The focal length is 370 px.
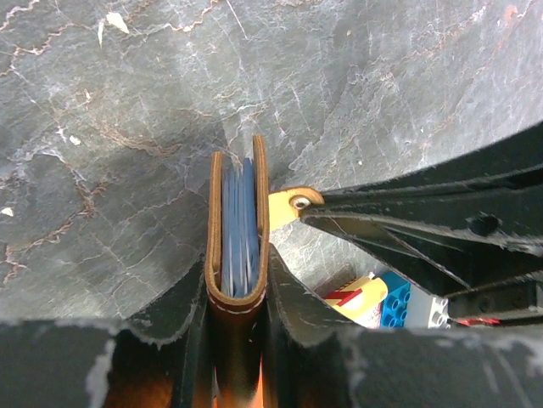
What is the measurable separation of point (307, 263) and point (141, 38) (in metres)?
0.152

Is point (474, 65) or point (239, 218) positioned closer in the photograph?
point (239, 218)

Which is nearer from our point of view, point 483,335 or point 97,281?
point 483,335

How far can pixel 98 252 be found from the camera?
13.5 cm

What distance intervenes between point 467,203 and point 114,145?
0.427ft

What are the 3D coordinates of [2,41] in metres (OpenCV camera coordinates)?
(-0.078, -0.047, 0.099)

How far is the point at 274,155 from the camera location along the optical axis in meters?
0.182

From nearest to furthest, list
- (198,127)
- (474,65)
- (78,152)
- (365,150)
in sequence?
1. (78,152)
2. (198,127)
3. (365,150)
4. (474,65)

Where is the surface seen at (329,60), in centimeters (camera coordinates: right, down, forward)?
(2.9, -7.3, 19.0)

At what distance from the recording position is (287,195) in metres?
0.177

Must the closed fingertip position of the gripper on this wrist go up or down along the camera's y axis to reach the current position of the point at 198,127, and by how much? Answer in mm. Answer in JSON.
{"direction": "up", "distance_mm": 51}

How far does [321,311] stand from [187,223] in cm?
9.2

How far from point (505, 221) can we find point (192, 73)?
0.124 meters

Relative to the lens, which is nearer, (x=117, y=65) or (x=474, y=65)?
(x=117, y=65)

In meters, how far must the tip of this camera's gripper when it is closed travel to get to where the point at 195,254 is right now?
0.028

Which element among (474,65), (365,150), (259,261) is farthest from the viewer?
(474,65)

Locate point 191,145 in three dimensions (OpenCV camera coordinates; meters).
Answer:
(-0.033, -0.024, 0.150)

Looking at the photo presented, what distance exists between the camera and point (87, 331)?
0.032 meters

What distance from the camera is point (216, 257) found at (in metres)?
0.096

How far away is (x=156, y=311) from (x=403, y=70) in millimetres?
219

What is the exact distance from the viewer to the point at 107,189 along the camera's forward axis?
0.131m

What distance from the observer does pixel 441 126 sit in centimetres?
29.0

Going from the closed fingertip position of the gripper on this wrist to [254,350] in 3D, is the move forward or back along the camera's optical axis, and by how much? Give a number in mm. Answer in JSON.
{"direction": "back", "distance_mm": 41}

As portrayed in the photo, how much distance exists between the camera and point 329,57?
0.190 metres

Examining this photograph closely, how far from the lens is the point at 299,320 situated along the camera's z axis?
0.249ft

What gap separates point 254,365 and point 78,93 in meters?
0.105

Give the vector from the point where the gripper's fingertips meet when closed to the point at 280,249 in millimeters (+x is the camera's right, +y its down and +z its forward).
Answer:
(18, 6, 57)
